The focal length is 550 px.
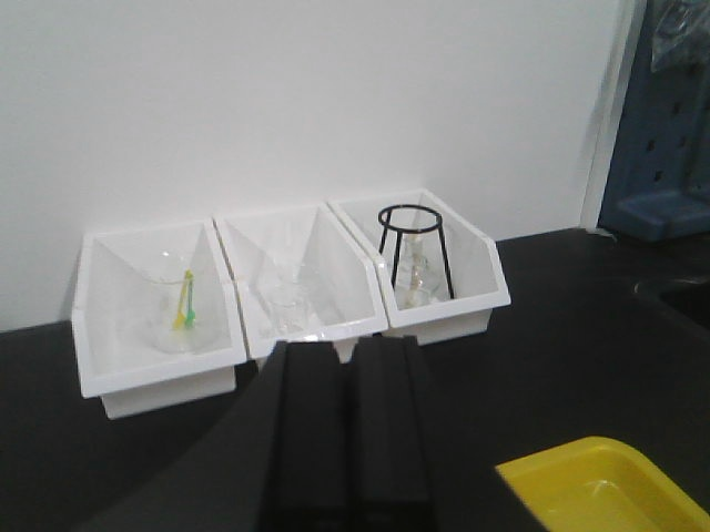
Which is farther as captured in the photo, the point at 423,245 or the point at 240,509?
the point at 423,245

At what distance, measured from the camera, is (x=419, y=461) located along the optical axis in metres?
0.080

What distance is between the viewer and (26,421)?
22.07 inches

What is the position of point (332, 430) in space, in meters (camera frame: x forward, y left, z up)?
(0.090, 0.001, -0.031)

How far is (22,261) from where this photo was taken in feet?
2.197

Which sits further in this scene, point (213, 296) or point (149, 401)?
point (213, 296)

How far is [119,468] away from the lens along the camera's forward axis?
0.510 m

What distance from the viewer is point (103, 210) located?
67.8cm

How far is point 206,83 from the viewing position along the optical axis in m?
0.655

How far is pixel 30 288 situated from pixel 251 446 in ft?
2.331

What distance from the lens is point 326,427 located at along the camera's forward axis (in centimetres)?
9.0

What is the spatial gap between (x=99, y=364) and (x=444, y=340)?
38.7cm

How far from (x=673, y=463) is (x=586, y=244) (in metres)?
0.450

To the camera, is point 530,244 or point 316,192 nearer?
point 316,192

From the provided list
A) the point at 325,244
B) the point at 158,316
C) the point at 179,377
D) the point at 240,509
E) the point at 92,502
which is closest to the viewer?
the point at 240,509

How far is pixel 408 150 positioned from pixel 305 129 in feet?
0.524

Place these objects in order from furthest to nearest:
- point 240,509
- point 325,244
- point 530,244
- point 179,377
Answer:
point 530,244 > point 325,244 > point 179,377 > point 240,509

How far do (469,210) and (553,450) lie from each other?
454 millimetres

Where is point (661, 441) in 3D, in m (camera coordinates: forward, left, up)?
(0.534, -0.313, -0.193)

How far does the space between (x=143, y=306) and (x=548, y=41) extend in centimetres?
66.6

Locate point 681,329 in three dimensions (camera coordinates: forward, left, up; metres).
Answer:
(0.696, -0.433, -0.109)

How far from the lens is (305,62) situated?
0.682m

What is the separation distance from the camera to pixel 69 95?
61.1 cm
